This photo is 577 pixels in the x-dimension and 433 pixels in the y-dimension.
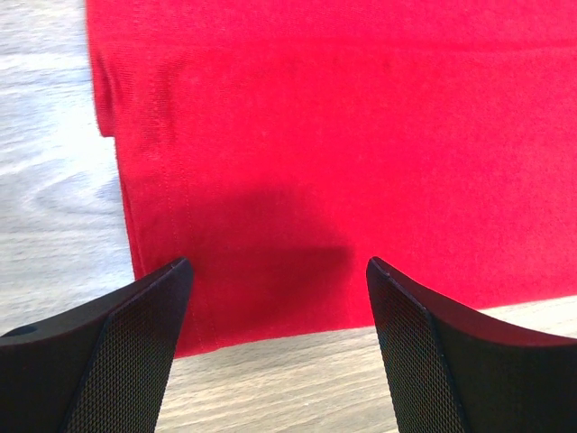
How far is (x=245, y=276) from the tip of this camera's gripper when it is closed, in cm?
1.7

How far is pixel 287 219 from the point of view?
154 mm

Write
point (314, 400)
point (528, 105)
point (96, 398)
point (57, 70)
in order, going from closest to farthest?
point (96, 398) < point (57, 70) < point (528, 105) < point (314, 400)

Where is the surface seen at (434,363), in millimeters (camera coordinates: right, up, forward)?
(33, -33, 81)

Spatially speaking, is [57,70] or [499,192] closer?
[57,70]

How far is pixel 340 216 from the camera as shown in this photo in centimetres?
15.7

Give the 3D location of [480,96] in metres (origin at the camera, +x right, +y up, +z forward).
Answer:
(0.083, 0.055, 0.154)

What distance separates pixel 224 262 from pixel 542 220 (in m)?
0.157

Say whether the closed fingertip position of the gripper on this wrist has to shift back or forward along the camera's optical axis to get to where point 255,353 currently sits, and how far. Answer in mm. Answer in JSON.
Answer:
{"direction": "forward", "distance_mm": 23}

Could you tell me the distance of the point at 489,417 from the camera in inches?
2.46

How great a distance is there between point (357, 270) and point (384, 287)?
41 millimetres

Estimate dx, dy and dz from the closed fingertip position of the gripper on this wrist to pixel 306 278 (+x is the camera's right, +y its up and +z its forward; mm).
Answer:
(14, -8, 13)

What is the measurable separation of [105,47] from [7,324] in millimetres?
122

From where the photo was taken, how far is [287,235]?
0.155 metres

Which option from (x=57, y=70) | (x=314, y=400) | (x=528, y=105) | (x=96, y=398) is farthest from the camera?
(x=314, y=400)

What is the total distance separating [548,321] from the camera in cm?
19.8

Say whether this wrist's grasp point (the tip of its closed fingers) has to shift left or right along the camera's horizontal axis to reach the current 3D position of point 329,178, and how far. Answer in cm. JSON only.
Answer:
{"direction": "right", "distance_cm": 2.3}

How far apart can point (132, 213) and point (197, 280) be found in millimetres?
39

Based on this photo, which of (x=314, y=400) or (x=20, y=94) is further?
(x=314, y=400)

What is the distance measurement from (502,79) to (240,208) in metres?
0.128

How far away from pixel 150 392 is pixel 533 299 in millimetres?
190

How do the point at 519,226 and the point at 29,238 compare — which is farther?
the point at 519,226

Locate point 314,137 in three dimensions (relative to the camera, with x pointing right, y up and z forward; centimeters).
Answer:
(1.0, 3.5, 14.7)

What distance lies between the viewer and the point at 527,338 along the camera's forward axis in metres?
0.065

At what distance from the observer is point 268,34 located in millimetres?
134

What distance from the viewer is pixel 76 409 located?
73mm

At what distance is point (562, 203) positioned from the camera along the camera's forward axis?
0.174m
